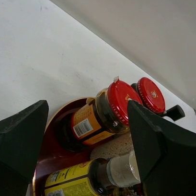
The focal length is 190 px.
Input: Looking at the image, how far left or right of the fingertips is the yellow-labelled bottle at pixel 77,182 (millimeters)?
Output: 11 millimeters to the left.
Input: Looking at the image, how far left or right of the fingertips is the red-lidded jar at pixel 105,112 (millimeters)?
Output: 21 millimeters to the right.
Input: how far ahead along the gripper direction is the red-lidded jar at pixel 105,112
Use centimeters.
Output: 3.9 centimeters along the approach axis.
